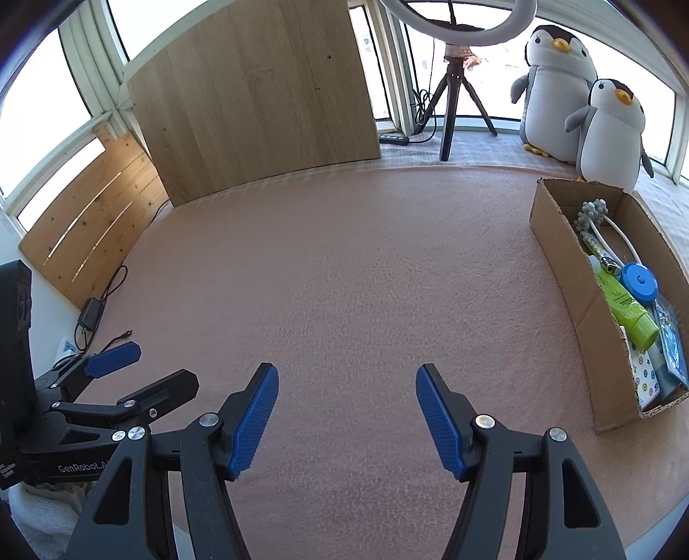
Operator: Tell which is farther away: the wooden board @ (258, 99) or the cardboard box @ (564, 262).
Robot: Looks like the wooden board.
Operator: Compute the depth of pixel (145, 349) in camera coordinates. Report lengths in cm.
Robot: Somewhere near 29.8 cm.
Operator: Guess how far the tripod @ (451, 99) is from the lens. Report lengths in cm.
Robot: Close to 32.2 cm.
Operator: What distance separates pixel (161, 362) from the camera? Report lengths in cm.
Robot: I'd estimate 27.7 cm.
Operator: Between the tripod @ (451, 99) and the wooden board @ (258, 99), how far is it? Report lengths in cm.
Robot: Just about 34.2 cm.
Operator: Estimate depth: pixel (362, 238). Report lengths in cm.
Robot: Somewhere near 31.0 cm.
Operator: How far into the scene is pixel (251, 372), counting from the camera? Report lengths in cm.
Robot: Maybe 24.1 cm.
